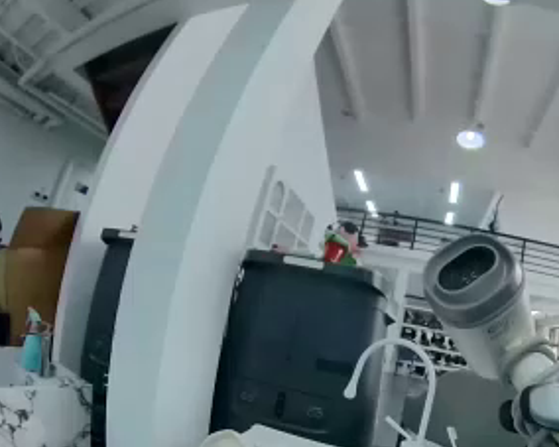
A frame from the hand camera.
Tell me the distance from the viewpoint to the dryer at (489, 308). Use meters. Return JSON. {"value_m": 0.153}
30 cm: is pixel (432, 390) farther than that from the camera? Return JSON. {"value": true}
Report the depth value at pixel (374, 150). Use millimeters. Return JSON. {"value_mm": 6852}
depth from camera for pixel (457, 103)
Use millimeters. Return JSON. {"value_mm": 5669}
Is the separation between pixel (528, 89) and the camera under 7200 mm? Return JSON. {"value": true}
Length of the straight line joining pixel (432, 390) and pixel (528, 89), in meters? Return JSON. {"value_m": 6.451}
